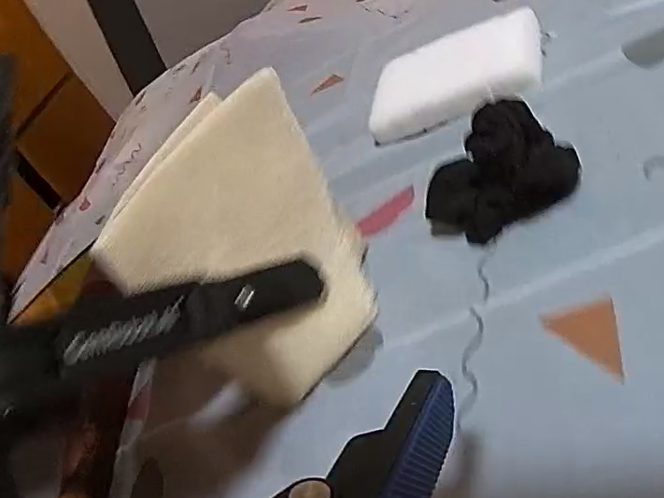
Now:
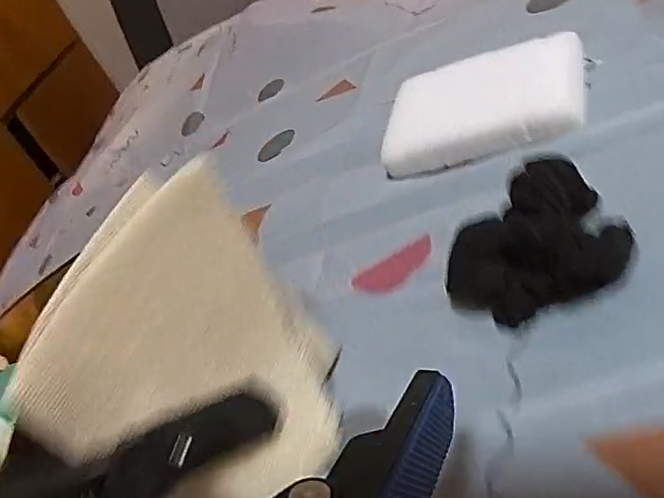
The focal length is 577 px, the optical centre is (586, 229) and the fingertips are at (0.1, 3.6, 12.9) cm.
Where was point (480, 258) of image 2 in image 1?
[454, 191]
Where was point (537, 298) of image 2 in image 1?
[501, 214]
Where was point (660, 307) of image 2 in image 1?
[603, 213]
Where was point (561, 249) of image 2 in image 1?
[514, 163]
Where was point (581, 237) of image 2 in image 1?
[531, 155]
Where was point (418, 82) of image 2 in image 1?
[397, 63]
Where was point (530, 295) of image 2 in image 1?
[494, 209]
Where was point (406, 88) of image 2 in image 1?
[387, 70]
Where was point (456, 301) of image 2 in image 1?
[435, 226]
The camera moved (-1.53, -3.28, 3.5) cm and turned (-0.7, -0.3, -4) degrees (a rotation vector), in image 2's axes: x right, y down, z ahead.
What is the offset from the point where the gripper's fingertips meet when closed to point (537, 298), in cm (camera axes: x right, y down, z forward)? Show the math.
Same point in image 1: (501, 214)
Lens distortion: small
Without the rotation = (501, 214) rotated by (0.7, 0.3, 4) degrees = (506, 201)
Parallax in y = 201 − 298 = -97 px
Pixels from centre = 201 − 229 = -28 px
Depth = (focal length × move down − pixels from centre × move ahead) / parallax = (577 × (-3.28) − (-28) × 3.5) / (-97) = (-1892.56 − (-98)) / (-97) = -1794.56 / (-97) = 18.5 cm
Right of the camera = (x − centre x) × depth / focal length = (537 − 586) × 18.5 / 577 = -1.6 cm
Down from the camera = (y − centre y) × depth / focal length = (298 − 229) × 18.5 / 577 = 2.2 cm
From the fingertips = (right, down, depth) − fingertips = (-1.6, 2.2, 18.5) − (0.1, 3.6, 12.9) = (-1.7, -1.4, 5.6) cm
Between the fingers? no
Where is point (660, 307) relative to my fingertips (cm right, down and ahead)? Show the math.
Same point in image 1: (603, 213)
Lens distortion: small
Without the rotation = (603, 213) rotated by (0.7, 0.3, 4) degrees = (607, 207)
Parallax in y = 207 − 307 = -100 px
Pixels from centre = 207 − 229 = -22 px
Depth = (focal length × move down − pixels from centre × move ahead) / parallax = (577 × (-3.28) − (-22) × 3.5) / (-100) = (-1892.56 − (-77)) / (-100) = -1815.56 / (-100) = 18.2 cm
Right of the camera = (x − centre x) × depth / focal length = (660 − 586) × 18.2 / 577 = 2.3 cm
Down from the camera = (y − centre y) × depth / focal length = (307 − 229) × 18.2 / 577 = 2.5 cm
From the fingertips = (right, down, depth) − fingertips = (2.3, 2.5, 18.2) − (0.1, 3.6, 12.9) = (2.2, -1.1, 5.3) cm
Between the fingers? no
